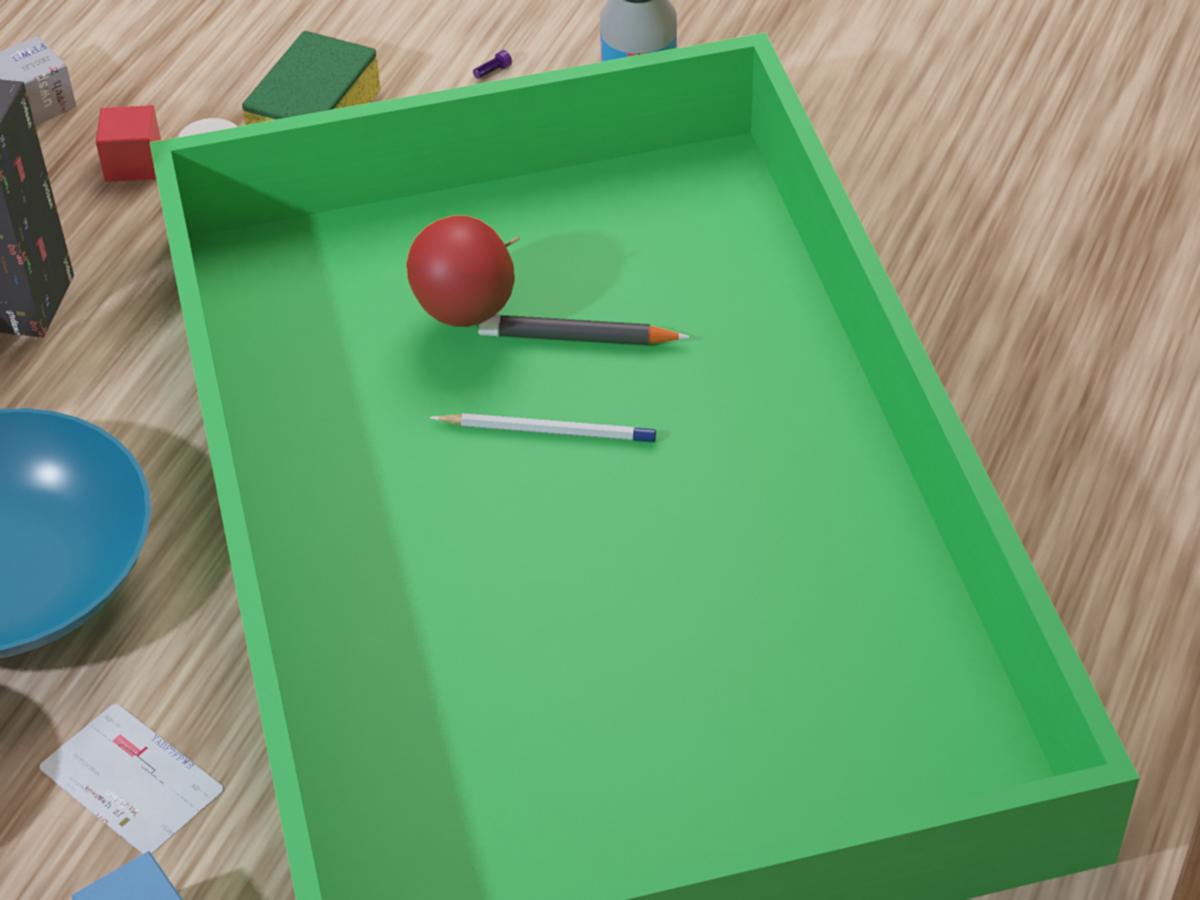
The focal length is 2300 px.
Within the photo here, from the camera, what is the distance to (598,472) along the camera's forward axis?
1330 mm

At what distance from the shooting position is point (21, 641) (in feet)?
3.946

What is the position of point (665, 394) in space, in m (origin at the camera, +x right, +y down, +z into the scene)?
(0.039, -0.033, 1.371)

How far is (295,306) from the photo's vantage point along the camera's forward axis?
4.687 ft

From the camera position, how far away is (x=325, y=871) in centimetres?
115.2

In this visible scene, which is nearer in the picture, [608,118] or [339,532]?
[339,532]

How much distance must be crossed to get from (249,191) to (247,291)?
0.068 m

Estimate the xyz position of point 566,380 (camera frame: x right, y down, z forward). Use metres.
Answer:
(-0.020, -0.042, 1.380)

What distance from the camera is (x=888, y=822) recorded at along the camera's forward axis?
1.080m

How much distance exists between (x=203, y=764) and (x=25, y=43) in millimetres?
596

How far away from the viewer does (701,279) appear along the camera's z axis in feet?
4.715

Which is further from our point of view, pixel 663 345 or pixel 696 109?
pixel 696 109

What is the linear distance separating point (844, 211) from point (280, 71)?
411 millimetres

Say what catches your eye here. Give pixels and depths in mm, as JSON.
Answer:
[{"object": "pencil", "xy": [551, 427], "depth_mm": 1345}, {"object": "bolt", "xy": [493, 64], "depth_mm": 1578}]

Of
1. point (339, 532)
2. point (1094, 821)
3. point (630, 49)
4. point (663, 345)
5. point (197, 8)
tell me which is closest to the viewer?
point (1094, 821)

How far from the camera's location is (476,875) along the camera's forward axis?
1149mm

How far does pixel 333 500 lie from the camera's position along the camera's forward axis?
1320mm

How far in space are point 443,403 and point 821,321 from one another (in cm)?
23.8
